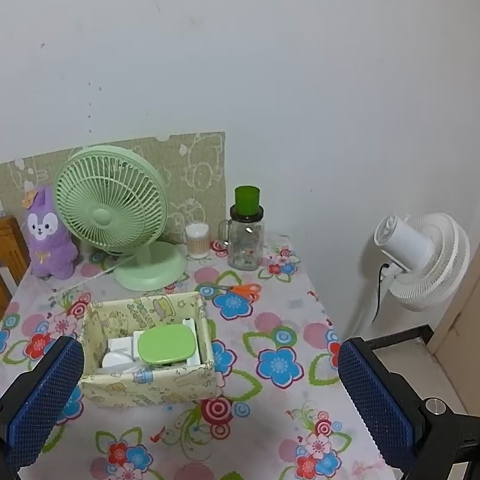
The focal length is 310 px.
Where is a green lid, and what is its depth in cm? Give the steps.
Position in the image: (246, 195)
Edges: (246, 185), (246, 216)
Apparent size = 216 − 185 = 31 px
Real size ≈ 6.3 cm
Distance = focal length × real size / apparent size = 310 × 6.3 / 31 = 63.0 cm
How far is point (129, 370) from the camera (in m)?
0.428
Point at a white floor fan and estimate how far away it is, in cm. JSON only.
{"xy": [427, 249], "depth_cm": 66.4}
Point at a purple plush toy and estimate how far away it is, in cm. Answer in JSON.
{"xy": [52, 249], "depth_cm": 65.5}
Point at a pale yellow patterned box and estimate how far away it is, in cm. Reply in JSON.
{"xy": [113, 319], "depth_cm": 50.5}
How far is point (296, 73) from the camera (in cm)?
58.2
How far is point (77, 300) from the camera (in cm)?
63.1
